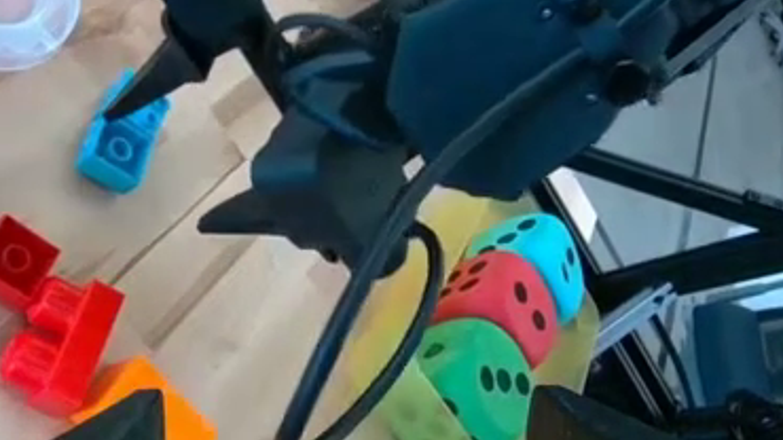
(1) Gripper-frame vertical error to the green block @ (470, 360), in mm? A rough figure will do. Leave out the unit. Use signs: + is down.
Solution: 147
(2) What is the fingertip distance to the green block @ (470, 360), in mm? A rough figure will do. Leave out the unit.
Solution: 378
